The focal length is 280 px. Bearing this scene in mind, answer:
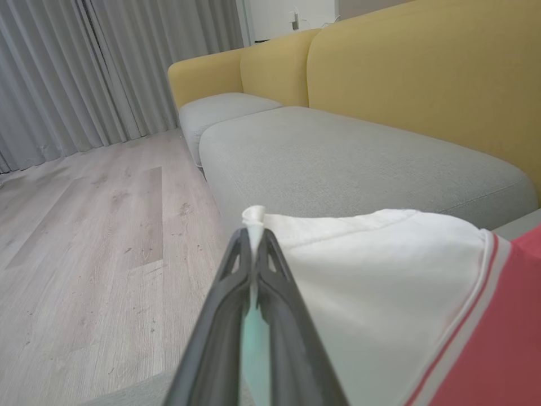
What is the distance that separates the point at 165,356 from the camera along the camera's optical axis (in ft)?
2.165

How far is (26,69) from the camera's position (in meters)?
2.524

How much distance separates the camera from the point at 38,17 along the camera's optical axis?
2421 mm

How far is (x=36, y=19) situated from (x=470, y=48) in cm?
349.9

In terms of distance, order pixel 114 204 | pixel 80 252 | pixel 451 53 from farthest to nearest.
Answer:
1. pixel 114 204
2. pixel 80 252
3. pixel 451 53

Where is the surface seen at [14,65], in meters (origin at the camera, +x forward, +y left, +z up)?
(2.495, 2.519, 1.363)

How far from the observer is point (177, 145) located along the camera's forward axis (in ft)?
8.184

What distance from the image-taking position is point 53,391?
0.602m

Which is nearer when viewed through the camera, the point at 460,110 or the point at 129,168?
the point at 460,110

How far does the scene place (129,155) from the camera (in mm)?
2458

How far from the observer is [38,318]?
82.2 centimetres

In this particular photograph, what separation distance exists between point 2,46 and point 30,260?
2629mm

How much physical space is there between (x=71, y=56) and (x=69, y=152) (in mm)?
986

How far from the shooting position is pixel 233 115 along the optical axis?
4.642ft

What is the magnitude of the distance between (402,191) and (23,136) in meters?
3.658

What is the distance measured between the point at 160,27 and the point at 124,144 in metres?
1.274

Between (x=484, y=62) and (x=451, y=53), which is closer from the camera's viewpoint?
(x=484, y=62)

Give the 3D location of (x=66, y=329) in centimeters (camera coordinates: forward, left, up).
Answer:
(77.4, 62.6, -38.7)

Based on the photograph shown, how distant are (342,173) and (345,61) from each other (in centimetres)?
72.0

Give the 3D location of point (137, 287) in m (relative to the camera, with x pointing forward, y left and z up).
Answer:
(0.898, 0.456, -0.288)

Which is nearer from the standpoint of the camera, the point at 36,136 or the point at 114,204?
the point at 114,204

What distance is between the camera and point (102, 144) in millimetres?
3017

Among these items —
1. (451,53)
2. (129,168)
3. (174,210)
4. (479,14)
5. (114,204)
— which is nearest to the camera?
(479,14)
